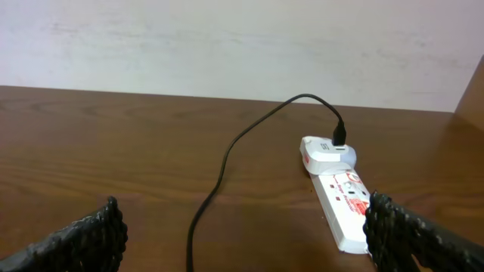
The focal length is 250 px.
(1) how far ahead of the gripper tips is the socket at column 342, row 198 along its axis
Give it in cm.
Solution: 17.1 cm
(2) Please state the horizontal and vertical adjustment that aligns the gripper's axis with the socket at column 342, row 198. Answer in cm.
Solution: Right: 12.5 cm / down: 12.5 cm
